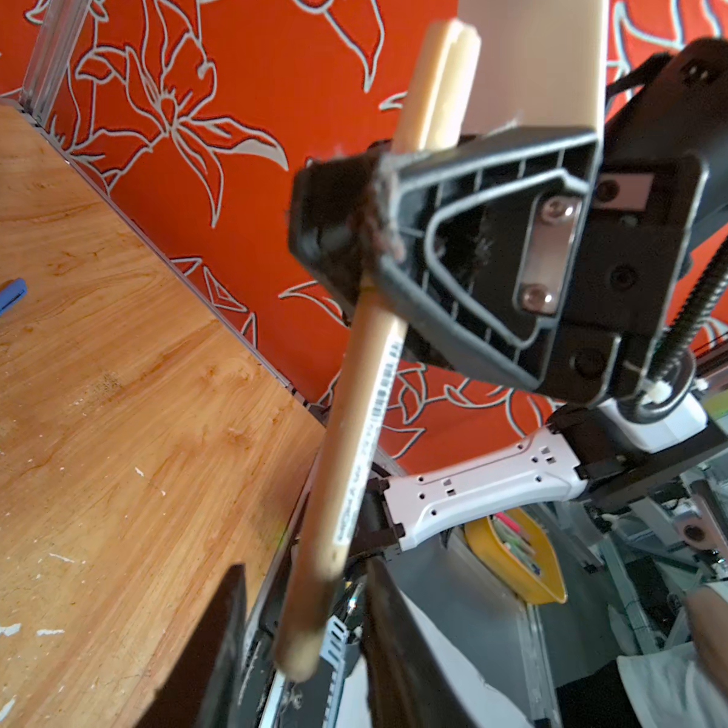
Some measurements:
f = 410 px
Query: Is the tan cap at (437, 82) leftwards compared to the claw? (Y/N)
Result: N
Query: you need to point at the tan cap at (437, 82) - up or down in your camera picture?
Result: up
Query: Approach-axis distance from fingertips to the tan cap at (437, 82), please. Answer in millimetres. Digits only.
Result: 31
